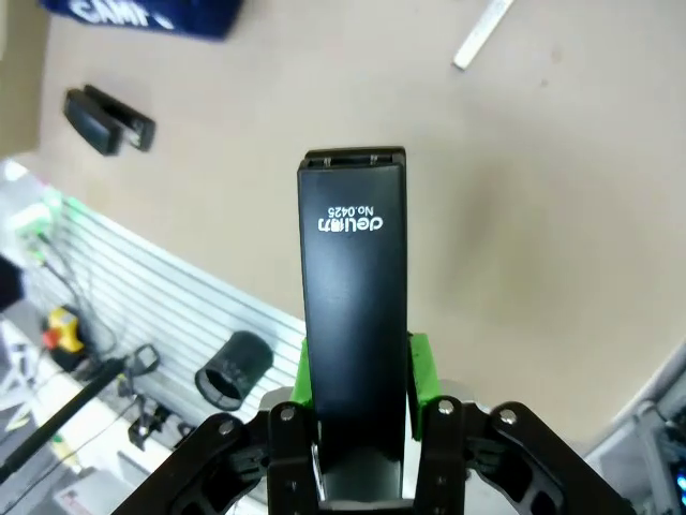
### Estimate the depth separation of the spot at pixel 468,339 relative to the spot at pixel 461,87. Use a full sentence.
Along the optical axis, the spot at pixel 468,339 is offset behind the spot at pixel 461,87 by 0.08 meters.

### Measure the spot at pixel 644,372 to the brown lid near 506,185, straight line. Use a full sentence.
There isn't a brown lid in this view.

### What distance separates the held stapler from the camera? Use a full sentence.
The distance between the lens and the held stapler is 0.10 meters.

### Camera-to-spot at pixel 117,399 range? Use a full sentence.
The spot at pixel 117,399 is at a depth of 0.73 meters.

